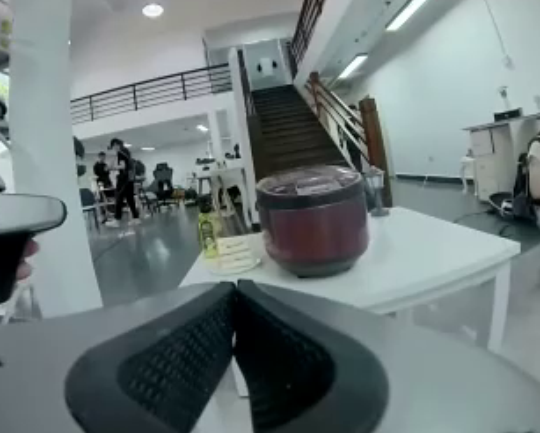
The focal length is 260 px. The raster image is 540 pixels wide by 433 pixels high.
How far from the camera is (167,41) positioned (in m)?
6.21

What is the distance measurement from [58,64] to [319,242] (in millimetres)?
1537

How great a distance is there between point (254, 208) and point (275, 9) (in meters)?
6.57

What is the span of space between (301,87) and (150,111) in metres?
4.22

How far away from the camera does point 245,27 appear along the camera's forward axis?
6543 millimetres

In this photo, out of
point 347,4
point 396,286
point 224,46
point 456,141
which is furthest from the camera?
point 224,46

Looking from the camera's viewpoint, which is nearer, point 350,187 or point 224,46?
point 350,187

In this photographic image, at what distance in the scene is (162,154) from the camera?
7.70 metres

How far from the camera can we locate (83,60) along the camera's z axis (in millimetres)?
6059

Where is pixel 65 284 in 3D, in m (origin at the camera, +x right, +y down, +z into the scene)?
(-0.989, 0.387, 1.126)

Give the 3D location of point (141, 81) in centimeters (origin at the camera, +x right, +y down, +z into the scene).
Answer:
(-370.6, -377.4, 641.5)

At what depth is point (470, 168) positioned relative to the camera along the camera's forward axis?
2617 millimetres

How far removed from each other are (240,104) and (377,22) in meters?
2.60

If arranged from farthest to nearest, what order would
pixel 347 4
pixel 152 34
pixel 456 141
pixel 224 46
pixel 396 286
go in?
pixel 224 46 → pixel 152 34 → pixel 456 141 → pixel 347 4 → pixel 396 286

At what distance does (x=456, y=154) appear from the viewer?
3220 mm

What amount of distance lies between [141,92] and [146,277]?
20.648 ft

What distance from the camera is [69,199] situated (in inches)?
45.17

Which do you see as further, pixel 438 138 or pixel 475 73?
pixel 438 138

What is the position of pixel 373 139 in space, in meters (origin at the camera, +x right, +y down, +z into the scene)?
(1.219, -0.843, 2.918)

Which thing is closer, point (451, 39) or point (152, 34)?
point (451, 39)

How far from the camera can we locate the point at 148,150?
7.63 m

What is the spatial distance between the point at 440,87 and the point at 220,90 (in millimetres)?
5645

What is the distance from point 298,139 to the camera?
4489mm
